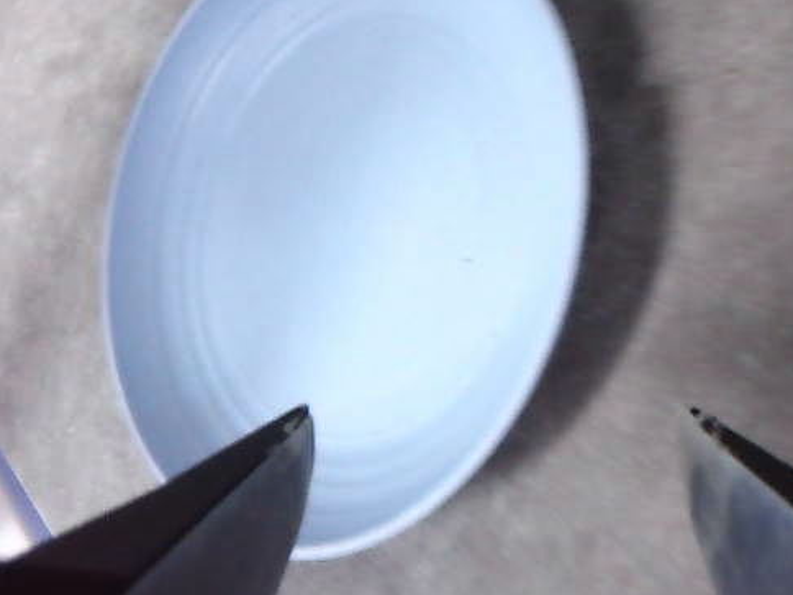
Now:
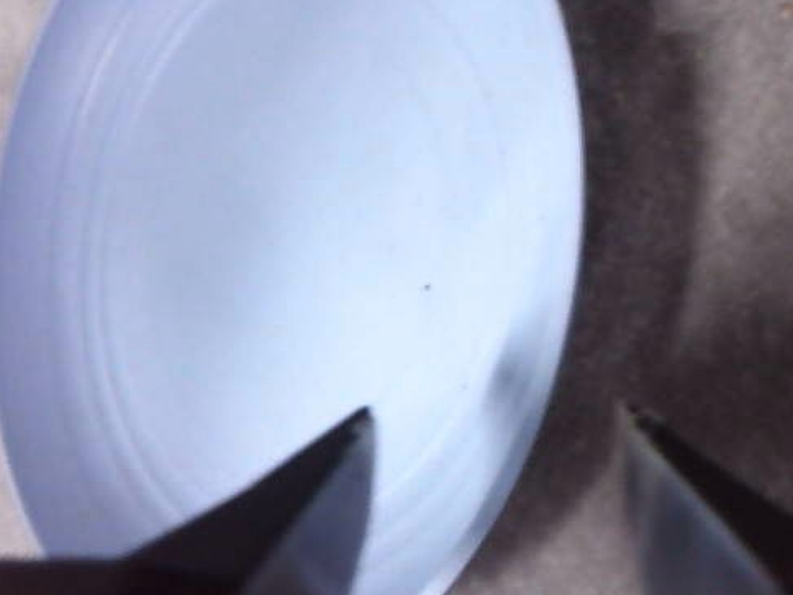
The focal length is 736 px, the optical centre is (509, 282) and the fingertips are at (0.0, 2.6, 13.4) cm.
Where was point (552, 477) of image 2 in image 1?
[556, 400]
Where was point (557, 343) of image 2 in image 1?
[562, 301]
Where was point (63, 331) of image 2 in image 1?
[166, 288]
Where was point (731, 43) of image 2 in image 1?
[693, 93]
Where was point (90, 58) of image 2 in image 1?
[202, 75]
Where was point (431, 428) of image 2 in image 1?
[464, 366]
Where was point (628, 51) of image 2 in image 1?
[621, 95]
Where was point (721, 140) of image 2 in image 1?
[684, 160]
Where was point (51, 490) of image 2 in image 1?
[154, 413]
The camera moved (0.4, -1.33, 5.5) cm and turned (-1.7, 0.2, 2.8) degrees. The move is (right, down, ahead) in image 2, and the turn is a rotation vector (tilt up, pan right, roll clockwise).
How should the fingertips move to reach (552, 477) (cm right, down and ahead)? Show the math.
In image 1: (556, 400)
Lens distortion: small
Corrected for the turn = (556, 400) rotated by (1.7, -0.2, -2.8) degrees = (558, 375)
Disparity in y = 375 - 477 = -102 px
Pixels from centre = 375 - 282 = 93 px
Depth = (focal length * move down - pixels from centre * move ahead) / disparity = (736 * (-1.33) - 93 * 5.5) / (-102) = (-978.88 - 511.5) / (-102) = -1490.38 / (-102) = 14.6 cm
Right of the camera = (x - centre x) * depth / focal length = (552 - 509) * 14.6 / 736 = 0.9 cm
Down from the camera = (y - centre y) * depth / focal length = (477 - 282) * 14.6 / 736 = 3.9 cm
Offset = (right, down, depth) - fingertips = (0.9, 3.9, 14.6) - (0.0, 2.6, 13.4) = (0.9, 1.3, 1.2) cm
Would closing now pinch that exact spot? maybe
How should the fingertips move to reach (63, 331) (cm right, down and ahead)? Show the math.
In image 1: (166, 288)
Lens distortion: small
Corrected for the turn = (166, 288) rotated by (1.7, -0.2, -2.8) degrees = (163, 283)
Disparity in x = 163 - 63 = 100 px
Pixels from centre = 163 - 509 = -346 px
Depth = (focal length * move right - pixels from centre * move ahead) / disparity = (736 * 0.4 - (-346) * 5.5) / 100 = (294.4 - (-1903)) / 100 = 2197.4 / 100 = 22.0 cm
Right of the camera = (x - centre x) * depth / focal length = (63 - 509) * 22.0 / 736 = -13.3 cm
Down from the camera = (y - centre y) * depth / focal length = (331 - 282) * 22.0 / 736 = 1.5 cm
Offset = (right, down, depth) - fingertips = (-13.3, 1.5, 22.0) - (0.0, 2.6, 13.4) = (-13.3, -1.1, 8.6) cm
Would closing now pinch that exact spot? no
